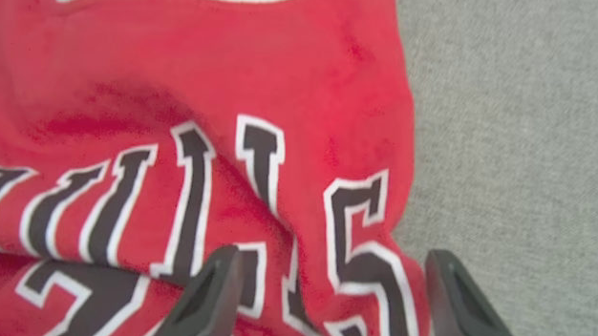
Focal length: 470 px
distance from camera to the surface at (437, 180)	17.1cm
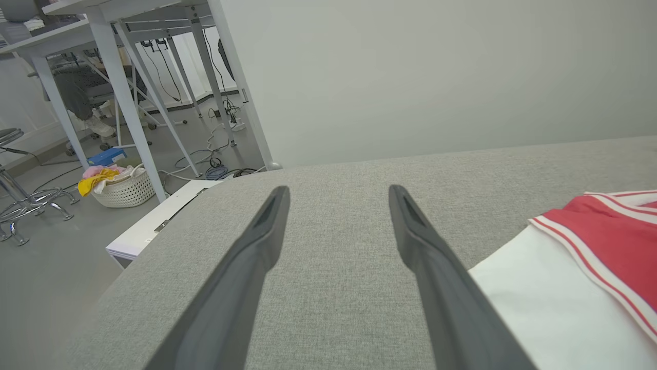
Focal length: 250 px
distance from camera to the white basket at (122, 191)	109.7cm
